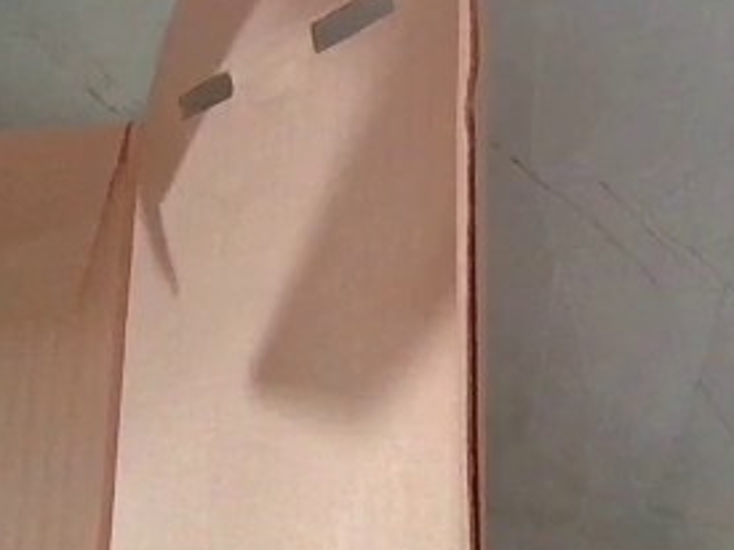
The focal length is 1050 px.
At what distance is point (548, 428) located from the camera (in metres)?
0.184

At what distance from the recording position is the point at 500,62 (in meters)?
0.200

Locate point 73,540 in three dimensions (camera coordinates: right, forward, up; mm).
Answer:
(-52, 195, -47)

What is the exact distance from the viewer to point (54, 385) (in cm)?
19.9

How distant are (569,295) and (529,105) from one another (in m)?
0.037

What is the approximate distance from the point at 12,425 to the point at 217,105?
0.232 feet

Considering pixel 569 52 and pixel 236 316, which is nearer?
pixel 236 316

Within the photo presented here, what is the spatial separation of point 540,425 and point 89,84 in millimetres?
114

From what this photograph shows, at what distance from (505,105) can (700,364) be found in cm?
6.0

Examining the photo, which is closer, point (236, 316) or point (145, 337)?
point (236, 316)

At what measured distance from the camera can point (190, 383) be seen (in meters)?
0.180

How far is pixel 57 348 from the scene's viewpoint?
0.654 feet

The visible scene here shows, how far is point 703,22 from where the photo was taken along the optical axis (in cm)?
19.2

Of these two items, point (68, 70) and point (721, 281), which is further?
point (68, 70)

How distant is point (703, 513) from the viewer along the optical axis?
175 mm

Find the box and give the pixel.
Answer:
[294, 359]

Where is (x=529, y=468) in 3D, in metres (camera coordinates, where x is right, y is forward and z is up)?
(0.029, 0.184, -0.034)

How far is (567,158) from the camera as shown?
19.3 centimetres
